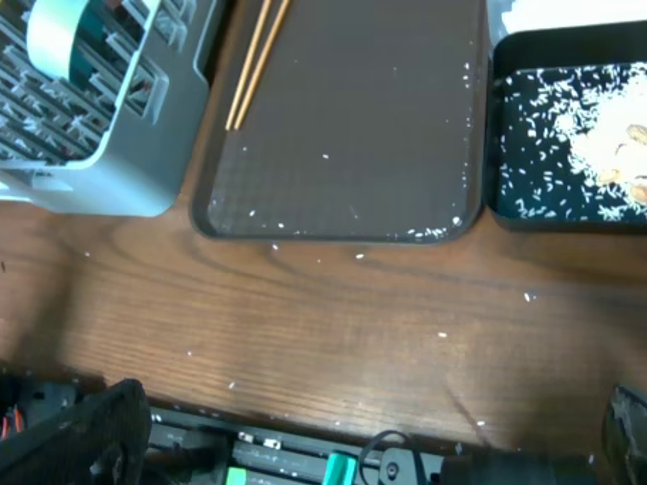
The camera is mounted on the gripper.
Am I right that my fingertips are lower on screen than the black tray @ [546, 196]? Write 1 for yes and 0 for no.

1

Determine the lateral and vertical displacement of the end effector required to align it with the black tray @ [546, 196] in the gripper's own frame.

14.7 centimetres right, 4.6 centimetres down

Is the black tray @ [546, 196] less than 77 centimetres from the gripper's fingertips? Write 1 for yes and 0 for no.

1

